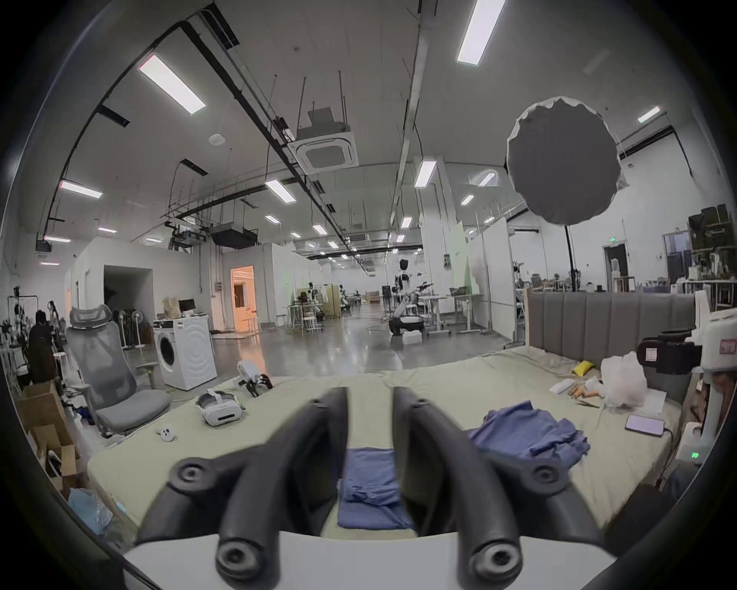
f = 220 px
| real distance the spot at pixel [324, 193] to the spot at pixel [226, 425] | 328.2 in |
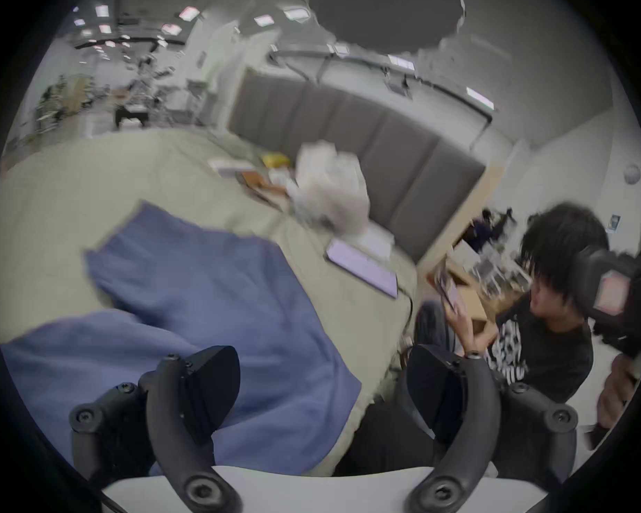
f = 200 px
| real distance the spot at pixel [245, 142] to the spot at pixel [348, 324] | 33.8 in |
